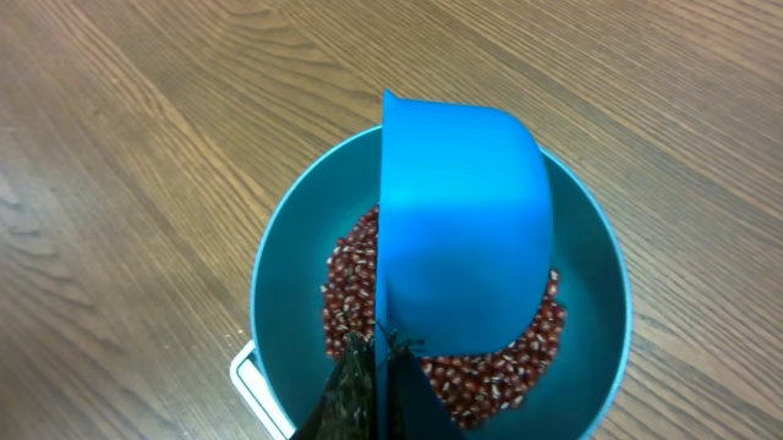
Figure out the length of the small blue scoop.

0.069 meters.

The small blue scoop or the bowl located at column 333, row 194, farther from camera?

The bowl.

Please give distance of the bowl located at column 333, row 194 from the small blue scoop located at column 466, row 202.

0.136 meters.

